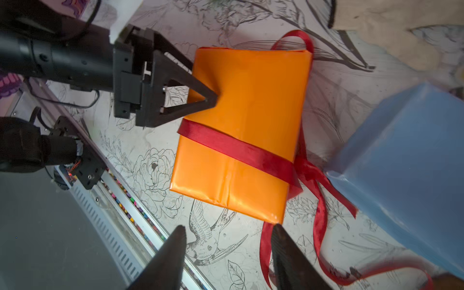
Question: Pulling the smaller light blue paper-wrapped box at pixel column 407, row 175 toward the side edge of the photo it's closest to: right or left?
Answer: right

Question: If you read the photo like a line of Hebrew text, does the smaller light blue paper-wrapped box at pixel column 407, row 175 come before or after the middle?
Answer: before

